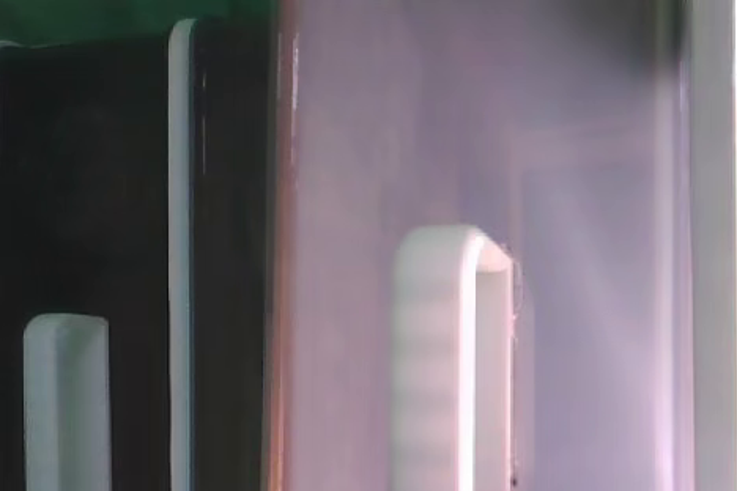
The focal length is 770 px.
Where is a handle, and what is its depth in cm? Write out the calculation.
Location: (66, 361)
Endpoints: (25, 456), (108, 455)
Apparent size = √((108 − 25)² + (456 − 455)²) = 83 px
Real size ≈ 3.0 cm
Distance = focal length × real size / apparent size = 770 × 3.0 / 83 = 27.8 cm
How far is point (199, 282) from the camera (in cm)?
28.1
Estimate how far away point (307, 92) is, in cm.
27.6
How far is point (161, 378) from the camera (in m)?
0.29
